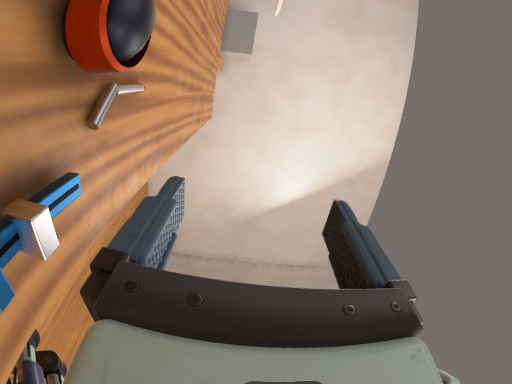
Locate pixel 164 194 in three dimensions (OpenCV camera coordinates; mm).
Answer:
(-48, 1, 120)

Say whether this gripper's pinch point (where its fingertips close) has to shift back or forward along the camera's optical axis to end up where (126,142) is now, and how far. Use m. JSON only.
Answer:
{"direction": "forward", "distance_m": 0.165}

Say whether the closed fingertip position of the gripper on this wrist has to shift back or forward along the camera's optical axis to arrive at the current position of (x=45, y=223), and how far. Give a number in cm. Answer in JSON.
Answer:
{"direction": "back", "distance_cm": 4.0}

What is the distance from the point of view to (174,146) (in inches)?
23.53

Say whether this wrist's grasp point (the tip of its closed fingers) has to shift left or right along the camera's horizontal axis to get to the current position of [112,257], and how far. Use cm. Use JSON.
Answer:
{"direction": "left", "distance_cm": 5.2}

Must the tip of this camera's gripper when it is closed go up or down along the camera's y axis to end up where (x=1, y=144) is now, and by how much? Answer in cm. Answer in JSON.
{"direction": "up", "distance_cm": 4.3}

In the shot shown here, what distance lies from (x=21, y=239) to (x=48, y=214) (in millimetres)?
30

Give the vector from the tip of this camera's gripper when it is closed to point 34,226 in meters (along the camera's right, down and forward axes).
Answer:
(-0.138, 0.011, -0.051)

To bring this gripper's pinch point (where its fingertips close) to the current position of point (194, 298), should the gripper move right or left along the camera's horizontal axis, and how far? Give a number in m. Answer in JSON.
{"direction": "left", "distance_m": 0.017}

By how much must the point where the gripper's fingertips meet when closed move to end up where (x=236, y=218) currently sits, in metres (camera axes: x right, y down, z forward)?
(-0.216, 0.281, 2.466)

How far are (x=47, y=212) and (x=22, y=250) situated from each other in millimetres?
41

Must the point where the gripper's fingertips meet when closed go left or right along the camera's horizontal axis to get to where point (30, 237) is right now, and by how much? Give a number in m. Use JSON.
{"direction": "left", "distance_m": 0.146}

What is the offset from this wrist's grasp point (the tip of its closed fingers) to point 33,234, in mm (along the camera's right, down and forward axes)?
(-141, 17, -50)

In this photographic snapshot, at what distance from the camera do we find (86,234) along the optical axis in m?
0.232

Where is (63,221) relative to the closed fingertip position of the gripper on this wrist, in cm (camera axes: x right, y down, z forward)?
(-19.5, 2.0, 3.3)

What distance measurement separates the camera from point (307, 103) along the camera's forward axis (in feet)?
6.951

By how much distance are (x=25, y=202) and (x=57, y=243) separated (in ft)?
0.124

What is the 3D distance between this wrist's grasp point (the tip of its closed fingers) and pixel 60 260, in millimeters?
210

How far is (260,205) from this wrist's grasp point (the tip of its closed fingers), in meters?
2.411

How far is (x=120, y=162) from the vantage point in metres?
0.308
